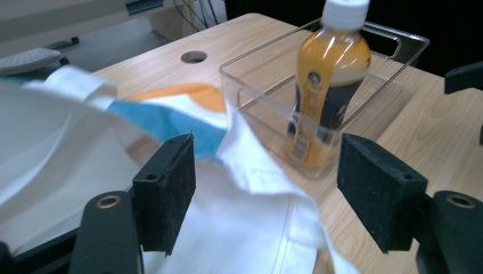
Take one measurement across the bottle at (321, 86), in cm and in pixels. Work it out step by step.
Real span ≈ 4.9 cm
Endpoints: (297, 83), (355, 91)
Span in pixels = √((355 − 297)² + (91 − 83)²) = 59 px
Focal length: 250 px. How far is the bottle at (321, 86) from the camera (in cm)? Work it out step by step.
Distance from the camera = focal length × real span ÷ span in pixels = 250 × 4.9 ÷ 59 = 20.8 cm
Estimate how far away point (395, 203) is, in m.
0.068
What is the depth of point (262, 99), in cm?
25.6
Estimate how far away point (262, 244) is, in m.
0.214
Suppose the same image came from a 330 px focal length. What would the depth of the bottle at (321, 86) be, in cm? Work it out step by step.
Distance from the camera = focal length × real span ÷ span in pixels = 330 × 4.9 ÷ 59 = 27.4 cm
